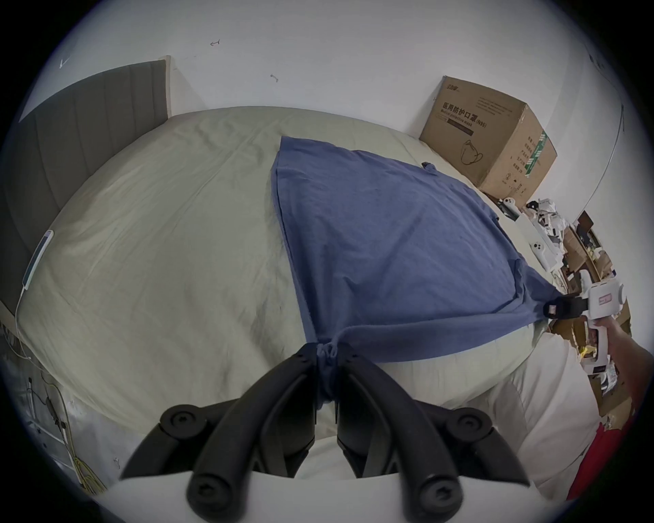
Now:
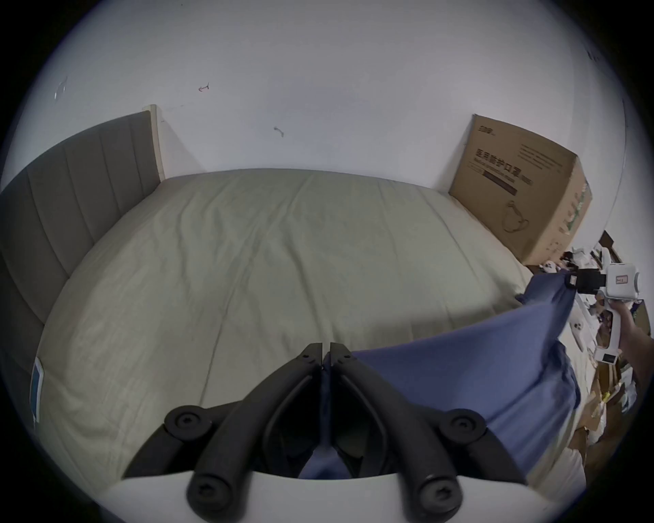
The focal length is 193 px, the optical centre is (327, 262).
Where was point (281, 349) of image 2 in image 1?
[270, 159]
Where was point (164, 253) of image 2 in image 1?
[187, 138]
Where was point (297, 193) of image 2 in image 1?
[286, 116]
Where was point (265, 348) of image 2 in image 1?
[260, 159]
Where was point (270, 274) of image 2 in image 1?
[266, 139]
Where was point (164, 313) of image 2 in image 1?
[190, 155]
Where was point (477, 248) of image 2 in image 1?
[429, 162]
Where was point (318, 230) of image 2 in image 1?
[300, 129]
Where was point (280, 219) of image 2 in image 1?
[273, 124]
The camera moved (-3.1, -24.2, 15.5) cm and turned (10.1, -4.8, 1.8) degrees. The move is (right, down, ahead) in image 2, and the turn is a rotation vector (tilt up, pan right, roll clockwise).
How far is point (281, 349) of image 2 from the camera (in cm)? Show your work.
Match in image 1: (270, 159)
Lens distortion: too large to triangulate
Depth by eye ≈ 21.7 cm
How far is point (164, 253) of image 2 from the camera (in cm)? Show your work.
Match in image 1: (187, 138)
Lens distortion: too large to triangulate
Depth by eye ≈ 30.5 cm
